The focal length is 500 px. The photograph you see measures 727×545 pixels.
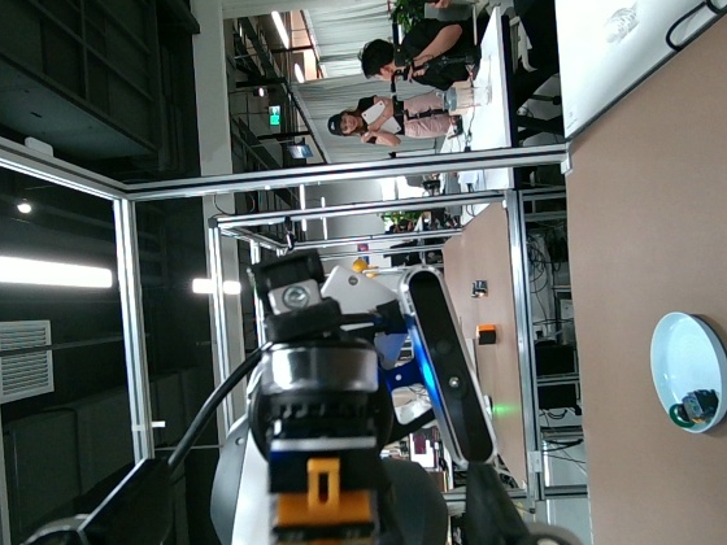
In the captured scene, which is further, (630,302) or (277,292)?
(630,302)

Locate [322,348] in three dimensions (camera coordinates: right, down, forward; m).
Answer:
(-0.018, 0.033, 0.214)

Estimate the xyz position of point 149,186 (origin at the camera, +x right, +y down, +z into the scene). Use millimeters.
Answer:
(-563, -227, 1317)

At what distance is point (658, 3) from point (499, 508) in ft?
3.179

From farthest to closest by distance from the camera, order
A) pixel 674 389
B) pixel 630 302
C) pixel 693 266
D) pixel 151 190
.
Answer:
pixel 151 190 > pixel 630 302 > pixel 674 389 > pixel 693 266

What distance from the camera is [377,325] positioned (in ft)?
0.960

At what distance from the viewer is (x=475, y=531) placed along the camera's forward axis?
0.130 meters

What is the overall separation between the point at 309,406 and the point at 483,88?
2395 millimetres

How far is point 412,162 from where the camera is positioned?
1313mm

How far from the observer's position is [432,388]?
0.913ft

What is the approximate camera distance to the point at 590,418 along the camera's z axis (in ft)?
4.017

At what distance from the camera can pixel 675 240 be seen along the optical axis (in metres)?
0.814

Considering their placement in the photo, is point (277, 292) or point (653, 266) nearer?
point (277, 292)

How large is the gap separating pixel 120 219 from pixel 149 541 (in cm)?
138.2

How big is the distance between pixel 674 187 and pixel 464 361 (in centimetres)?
72.1

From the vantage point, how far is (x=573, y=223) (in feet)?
4.146

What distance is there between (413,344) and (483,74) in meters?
2.320

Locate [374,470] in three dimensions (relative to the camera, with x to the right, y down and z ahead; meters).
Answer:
(0.005, 0.083, 0.207)

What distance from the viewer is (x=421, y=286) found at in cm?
28.9

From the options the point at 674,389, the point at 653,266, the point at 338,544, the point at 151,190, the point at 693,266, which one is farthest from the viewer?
the point at 151,190

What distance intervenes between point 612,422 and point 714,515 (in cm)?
35.1

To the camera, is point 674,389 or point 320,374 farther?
point 674,389

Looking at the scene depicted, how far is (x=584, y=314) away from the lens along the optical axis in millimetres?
1227
